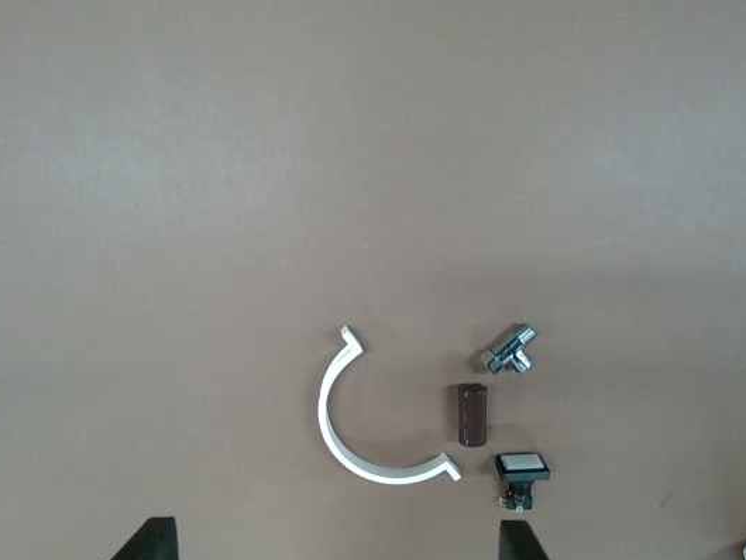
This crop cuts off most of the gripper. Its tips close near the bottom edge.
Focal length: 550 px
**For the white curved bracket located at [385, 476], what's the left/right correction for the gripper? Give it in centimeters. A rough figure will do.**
right 2 centimeters

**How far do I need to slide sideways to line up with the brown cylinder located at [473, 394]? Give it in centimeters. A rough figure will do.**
right 11 centimeters

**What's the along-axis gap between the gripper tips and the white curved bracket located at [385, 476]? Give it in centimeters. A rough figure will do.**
40 centimeters

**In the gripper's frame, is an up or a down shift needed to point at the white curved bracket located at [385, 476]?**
down

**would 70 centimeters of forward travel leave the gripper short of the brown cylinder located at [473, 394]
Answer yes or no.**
no

